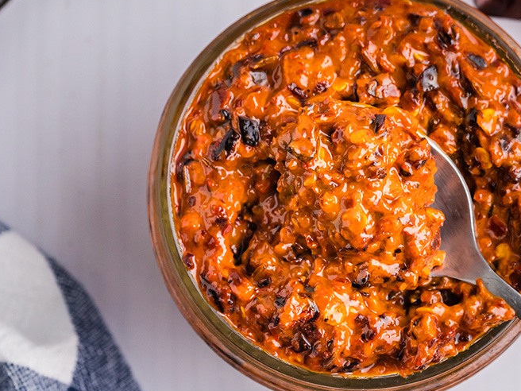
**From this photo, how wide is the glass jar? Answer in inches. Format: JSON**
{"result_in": 3.2}

